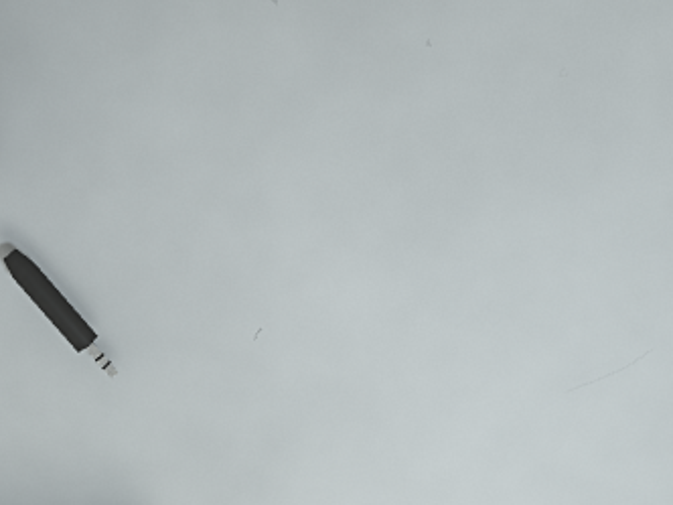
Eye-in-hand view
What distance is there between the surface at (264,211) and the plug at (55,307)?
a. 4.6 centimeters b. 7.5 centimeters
b
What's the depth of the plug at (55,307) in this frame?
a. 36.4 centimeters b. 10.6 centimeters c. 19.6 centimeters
a
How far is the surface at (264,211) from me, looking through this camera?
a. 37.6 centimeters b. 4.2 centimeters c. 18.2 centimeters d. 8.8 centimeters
a
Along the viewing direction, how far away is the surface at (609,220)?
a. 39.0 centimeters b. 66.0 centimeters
a
